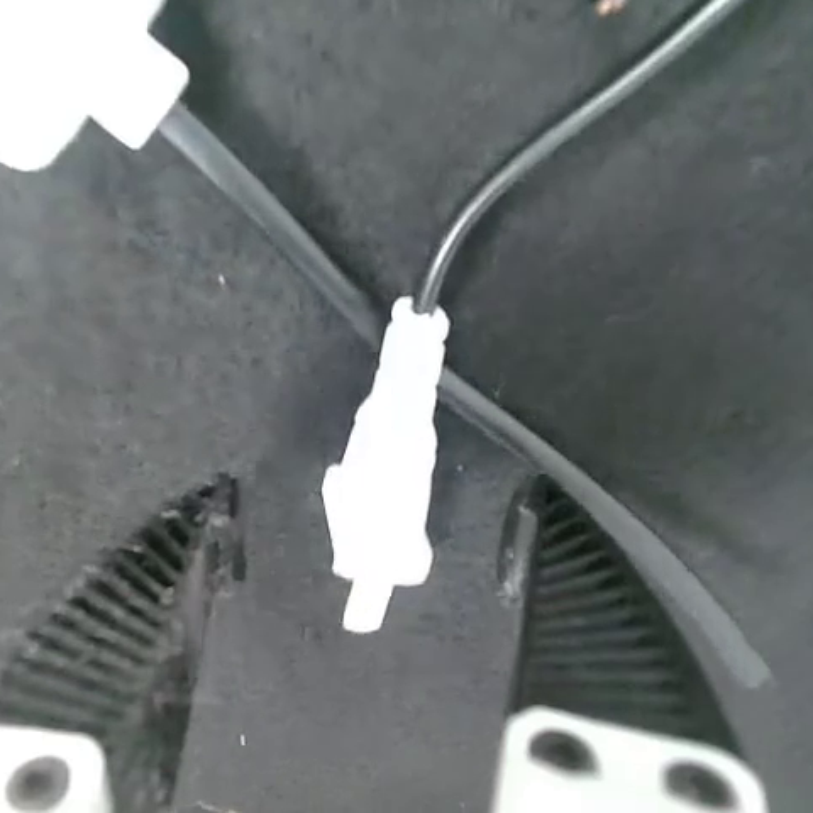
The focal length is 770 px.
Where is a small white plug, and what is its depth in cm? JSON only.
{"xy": [375, 492], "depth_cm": 11.9}
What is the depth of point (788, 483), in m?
0.130
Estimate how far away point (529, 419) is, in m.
0.125
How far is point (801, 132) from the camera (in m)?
0.100
